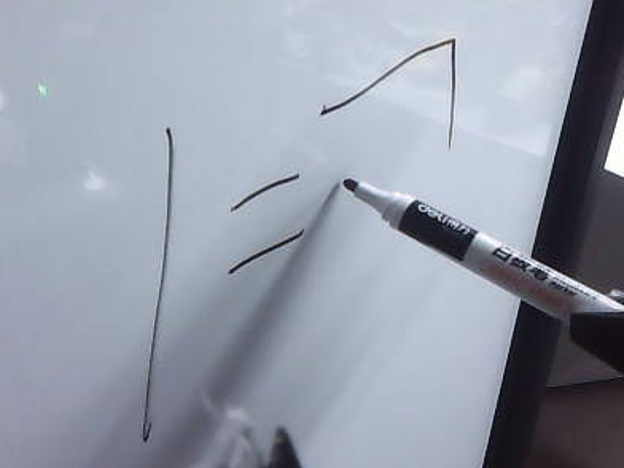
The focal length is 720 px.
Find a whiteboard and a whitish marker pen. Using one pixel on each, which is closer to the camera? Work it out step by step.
Whiteboard: at (99, 2), depth ≈ 20.1 cm
Whitish marker pen: at (545, 288), depth ≈ 26.0 cm
Depths: 20.1 < 26.0
Closer: whiteboard
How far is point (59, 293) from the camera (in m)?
0.227
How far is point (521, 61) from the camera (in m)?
0.370
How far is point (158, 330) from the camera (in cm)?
26.3
